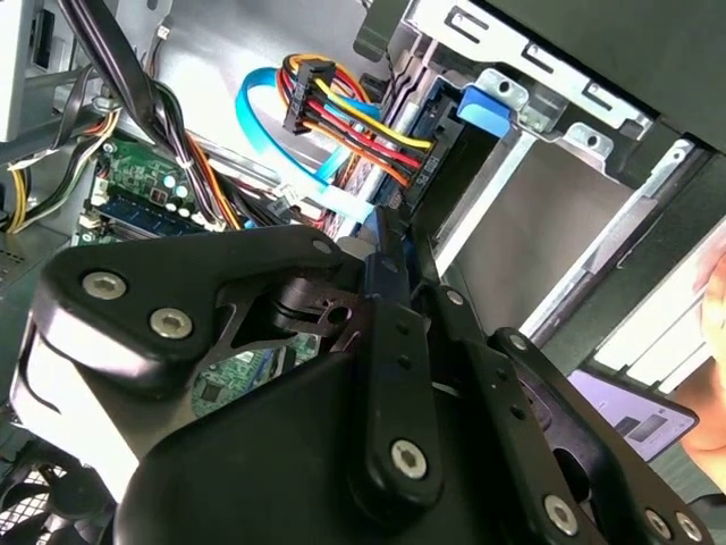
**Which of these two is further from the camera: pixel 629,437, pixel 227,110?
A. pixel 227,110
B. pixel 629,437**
B

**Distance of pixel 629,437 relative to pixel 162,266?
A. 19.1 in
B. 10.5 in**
A

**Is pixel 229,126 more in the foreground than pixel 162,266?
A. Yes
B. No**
B

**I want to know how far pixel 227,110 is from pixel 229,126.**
0.4 in

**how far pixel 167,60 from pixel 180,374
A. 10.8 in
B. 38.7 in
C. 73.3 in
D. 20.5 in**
A

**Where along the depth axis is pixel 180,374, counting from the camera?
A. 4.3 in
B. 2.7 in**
B

